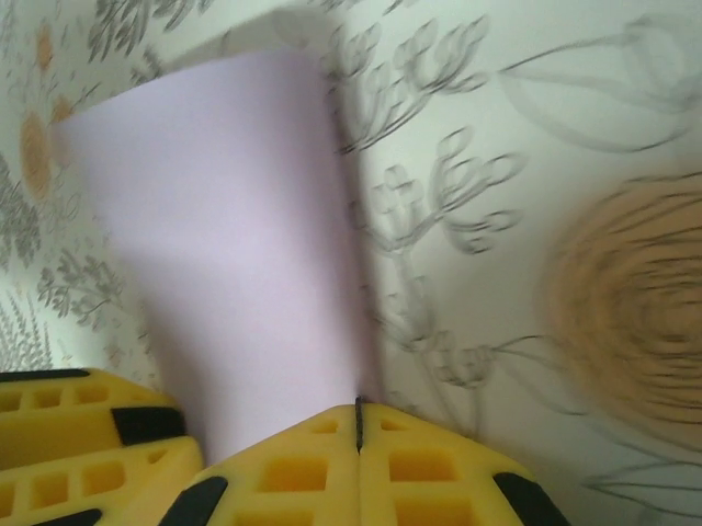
Of the two, the spot at (65, 265) and the spot at (565, 361), the farther is the spot at (65, 265).
The camera sees the spot at (489, 281) at a depth of 2.9 inches.
Measured point to point, the spot at (489, 281) and the spot at (565, 361) are 0.7 inches apart.
The spot at (123, 340) appears at a camera distance of 6.7 inches.
Ranking the spot at (568, 489) and the spot at (77, 468) by depth, the farther comes out as the spot at (77, 468).
The depth of the spot at (380, 136) is 3.3 inches.
